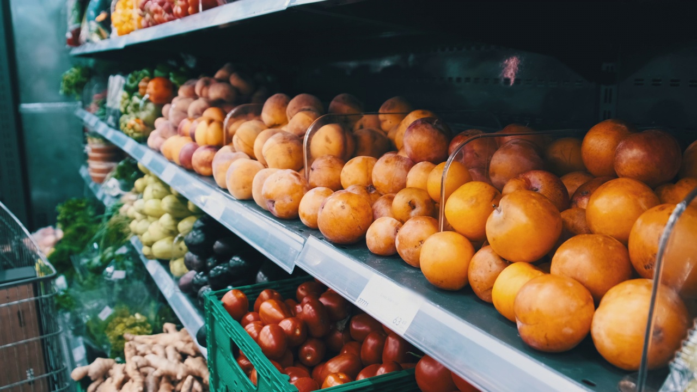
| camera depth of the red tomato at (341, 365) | 950 mm |
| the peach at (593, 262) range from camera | 611 mm |
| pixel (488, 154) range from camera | 790 mm |
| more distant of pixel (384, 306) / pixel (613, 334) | pixel (384, 306) |
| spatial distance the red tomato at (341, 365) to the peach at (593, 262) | 437 mm |
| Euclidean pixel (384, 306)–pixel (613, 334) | 224 mm |
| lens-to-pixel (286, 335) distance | 995 mm |
